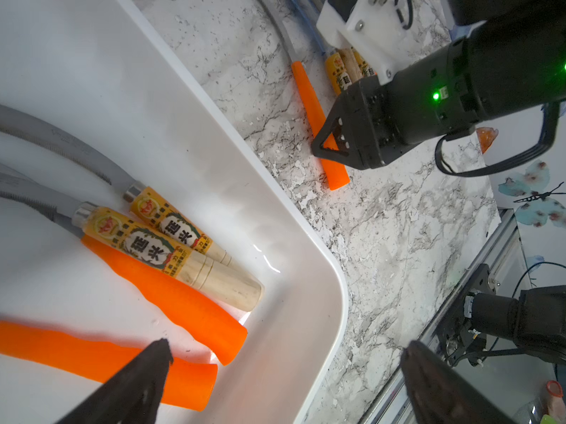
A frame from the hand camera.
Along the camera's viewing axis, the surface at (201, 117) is 16 cm out.
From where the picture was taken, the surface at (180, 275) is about 17 cm away.
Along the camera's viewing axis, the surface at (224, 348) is 20 cm out.
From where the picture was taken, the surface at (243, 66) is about 25 cm away.
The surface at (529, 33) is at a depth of 12 cm.
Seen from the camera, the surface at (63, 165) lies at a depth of 17 cm.
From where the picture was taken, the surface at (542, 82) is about 13 cm away.
